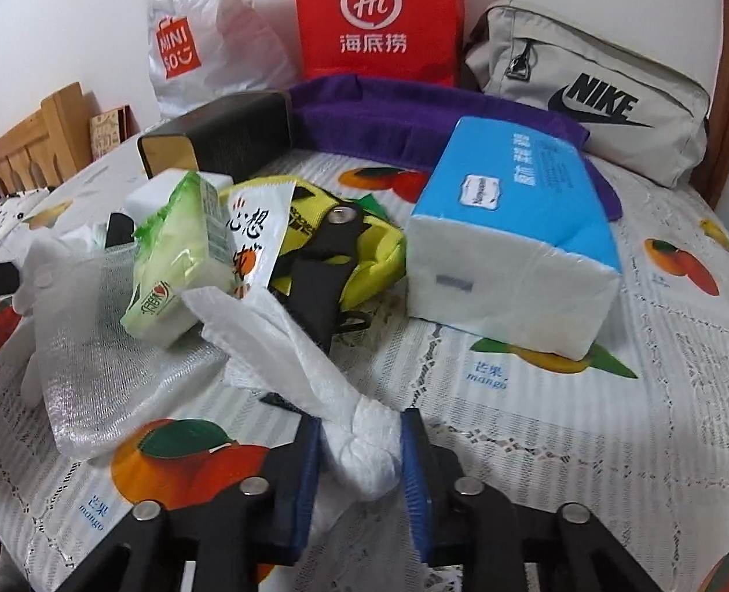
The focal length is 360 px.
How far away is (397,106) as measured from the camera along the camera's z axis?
42.3cm

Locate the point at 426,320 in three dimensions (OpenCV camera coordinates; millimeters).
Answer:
(28, 11, 162)

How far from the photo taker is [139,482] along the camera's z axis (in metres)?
0.10

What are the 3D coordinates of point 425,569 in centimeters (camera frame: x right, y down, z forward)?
(2.0, 8.5, 8.6)

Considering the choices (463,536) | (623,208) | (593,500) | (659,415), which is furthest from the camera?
(623,208)

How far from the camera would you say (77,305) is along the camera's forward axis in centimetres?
13.1

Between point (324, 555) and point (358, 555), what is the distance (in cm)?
1.1

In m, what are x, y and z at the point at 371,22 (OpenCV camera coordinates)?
(0.010, -0.383, 0.387)

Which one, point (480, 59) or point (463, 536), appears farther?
point (480, 59)

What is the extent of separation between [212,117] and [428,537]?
289mm

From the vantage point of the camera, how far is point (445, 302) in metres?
0.15

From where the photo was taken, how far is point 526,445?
4.56 inches

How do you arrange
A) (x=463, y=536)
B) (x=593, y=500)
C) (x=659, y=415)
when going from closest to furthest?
(x=463, y=536) → (x=593, y=500) → (x=659, y=415)

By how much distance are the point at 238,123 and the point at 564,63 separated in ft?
1.25

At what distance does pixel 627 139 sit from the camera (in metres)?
0.33

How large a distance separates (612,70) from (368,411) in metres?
0.49

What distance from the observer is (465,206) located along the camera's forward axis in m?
0.13

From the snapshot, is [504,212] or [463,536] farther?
[504,212]

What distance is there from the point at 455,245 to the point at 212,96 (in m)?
0.50

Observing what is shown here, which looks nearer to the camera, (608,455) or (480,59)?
(608,455)

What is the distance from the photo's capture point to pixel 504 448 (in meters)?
0.12

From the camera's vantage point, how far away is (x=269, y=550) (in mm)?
58

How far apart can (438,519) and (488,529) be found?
0.01 meters
